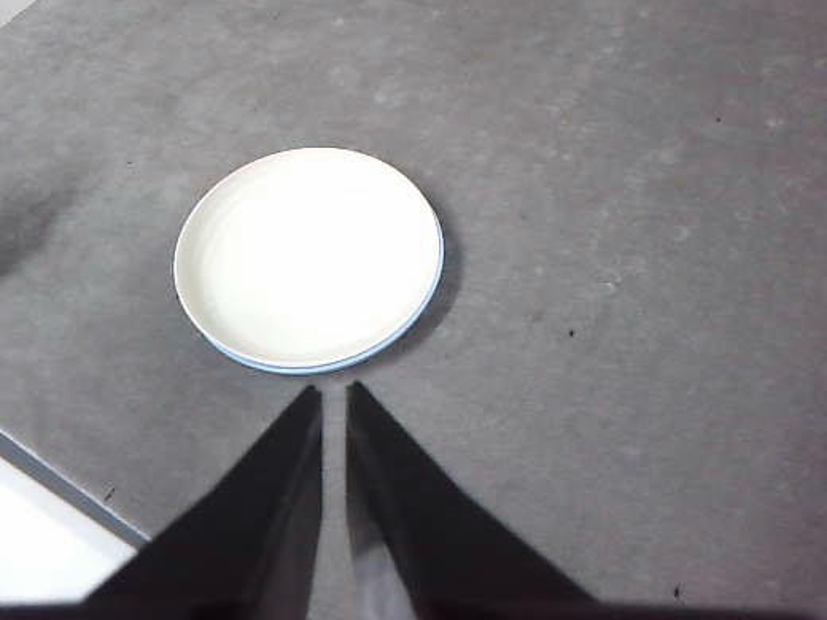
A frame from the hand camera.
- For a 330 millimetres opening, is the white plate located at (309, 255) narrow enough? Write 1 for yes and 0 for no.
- 1
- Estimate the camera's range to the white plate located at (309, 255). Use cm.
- Roughly 56.6 centimetres
